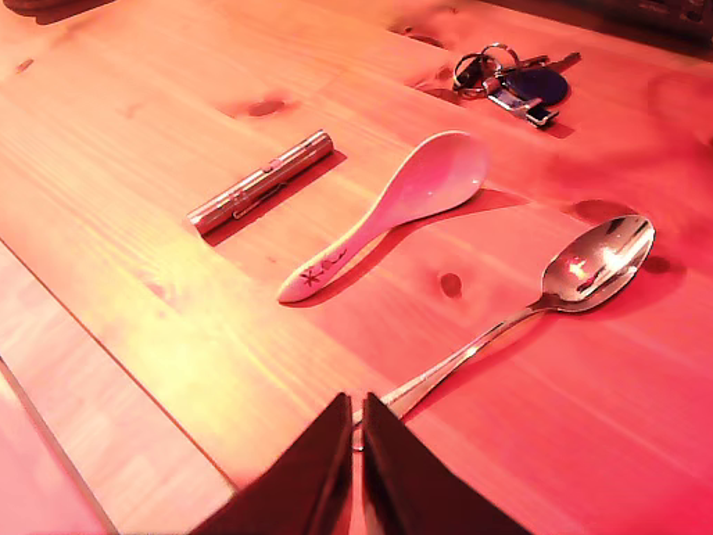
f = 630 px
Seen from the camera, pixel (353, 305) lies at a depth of 36.1 centimeters.
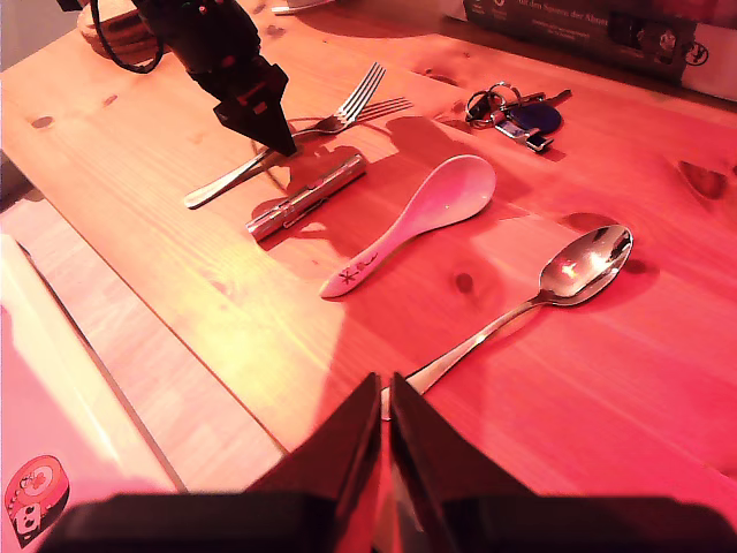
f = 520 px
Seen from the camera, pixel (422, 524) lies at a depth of 8.8 centimeters.
